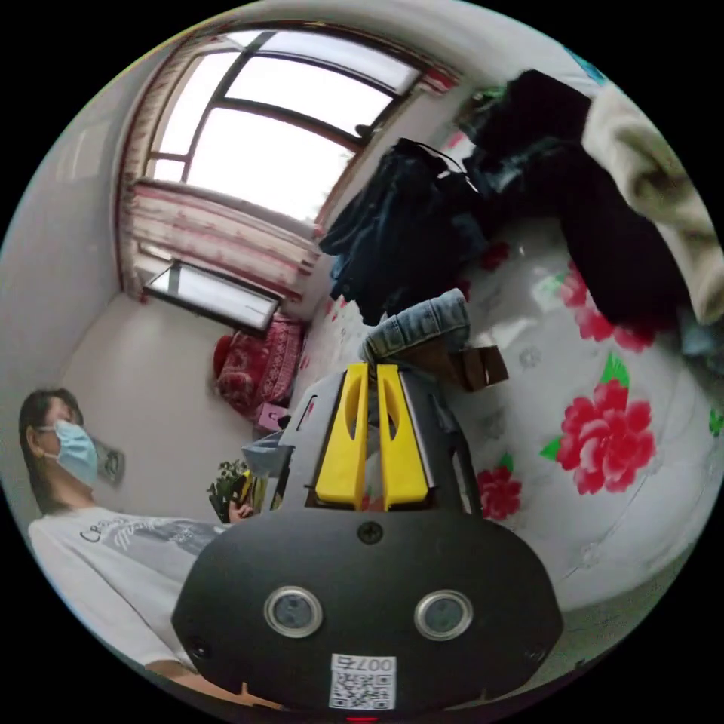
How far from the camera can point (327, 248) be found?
537 mm

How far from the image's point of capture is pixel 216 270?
168.3 cm

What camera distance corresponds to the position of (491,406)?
324mm

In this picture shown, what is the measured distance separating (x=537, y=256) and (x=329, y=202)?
1.791 m

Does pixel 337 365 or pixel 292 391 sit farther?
pixel 292 391

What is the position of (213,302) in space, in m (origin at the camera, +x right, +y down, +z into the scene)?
(-1.593, -0.751, 1.897)

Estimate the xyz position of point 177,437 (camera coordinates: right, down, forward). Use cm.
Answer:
(-182.7, 64.6, 158.1)

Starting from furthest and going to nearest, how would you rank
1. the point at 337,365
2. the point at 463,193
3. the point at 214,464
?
the point at 214,464, the point at 337,365, the point at 463,193

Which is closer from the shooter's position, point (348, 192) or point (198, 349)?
point (348, 192)

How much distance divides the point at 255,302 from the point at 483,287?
2.303 m

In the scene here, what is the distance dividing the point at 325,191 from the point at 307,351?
148.2 centimetres

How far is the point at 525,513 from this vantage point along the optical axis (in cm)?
20.6

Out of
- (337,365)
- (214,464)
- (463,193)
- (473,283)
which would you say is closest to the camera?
(463,193)

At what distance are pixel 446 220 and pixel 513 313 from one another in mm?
235

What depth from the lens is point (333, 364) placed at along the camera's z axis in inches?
44.31

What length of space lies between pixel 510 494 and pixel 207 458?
234.8cm

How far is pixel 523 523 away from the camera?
20.1 cm

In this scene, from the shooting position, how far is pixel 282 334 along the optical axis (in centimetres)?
211.6

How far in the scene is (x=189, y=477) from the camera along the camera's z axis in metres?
1.494

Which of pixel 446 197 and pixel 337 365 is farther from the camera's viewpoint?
pixel 337 365

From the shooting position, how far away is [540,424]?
240mm

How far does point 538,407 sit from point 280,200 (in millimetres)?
2239

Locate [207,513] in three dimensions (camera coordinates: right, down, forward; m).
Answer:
(-1.464, 1.342, 1.435)
